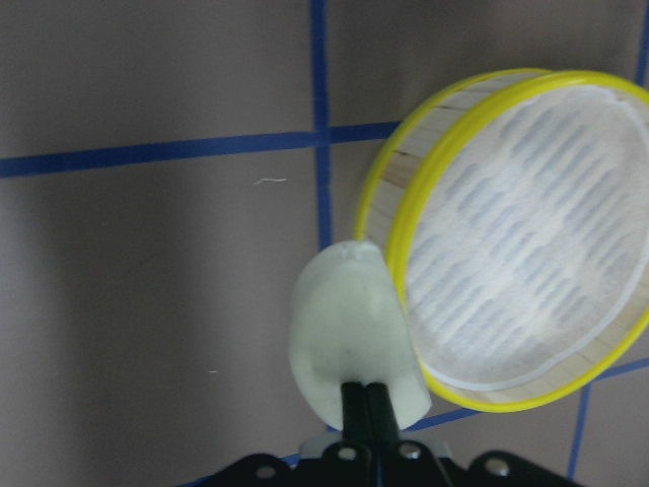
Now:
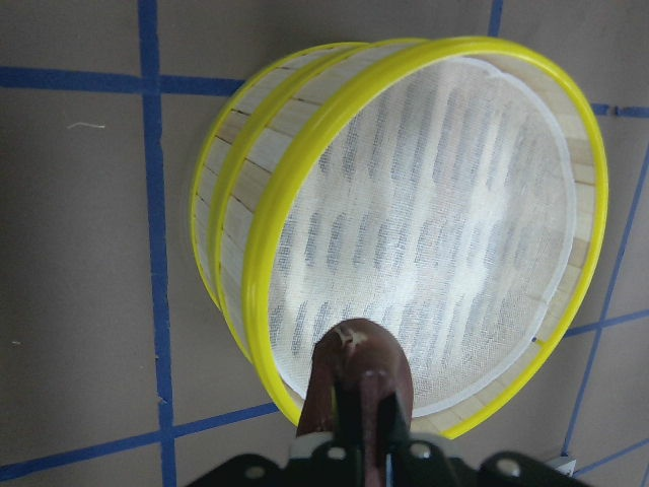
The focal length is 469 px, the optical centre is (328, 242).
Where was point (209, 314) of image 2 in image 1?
hidden
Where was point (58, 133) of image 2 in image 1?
[247, 190]
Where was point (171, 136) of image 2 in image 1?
[339, 181]
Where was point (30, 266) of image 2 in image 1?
[225, 306]
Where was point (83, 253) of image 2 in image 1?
[267, 291]
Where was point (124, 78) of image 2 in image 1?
[299, 135]
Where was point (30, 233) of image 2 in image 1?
[225, 278]
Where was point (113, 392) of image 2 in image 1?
[290, 412]
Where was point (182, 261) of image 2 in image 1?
hidden
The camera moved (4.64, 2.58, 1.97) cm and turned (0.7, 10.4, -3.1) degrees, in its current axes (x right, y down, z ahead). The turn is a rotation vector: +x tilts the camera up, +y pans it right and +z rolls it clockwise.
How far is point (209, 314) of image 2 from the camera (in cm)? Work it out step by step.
In image 1: hidden, so can't triangulate
Estimated depth: about 32.1 cm
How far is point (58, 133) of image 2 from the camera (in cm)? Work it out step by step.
In image 1: (247, 190)
Lens distortion: small
Corrected for the turn = (247, 190) rotated by (-0.7, -10.4, 3.1) degrees = (159, 186)
Shift in x = 159 - 58 = 101 px
Pixels from centre = 159 - 328 = -169 px
Depth = (focal length * move right - pixels from centre * move ahead) / shift = (469 * 4.64 - (-169) * 1.97) / 101 = (2176.16 - (-332.93)) / 101 = 2509.09 / 101 = 24.8 cm
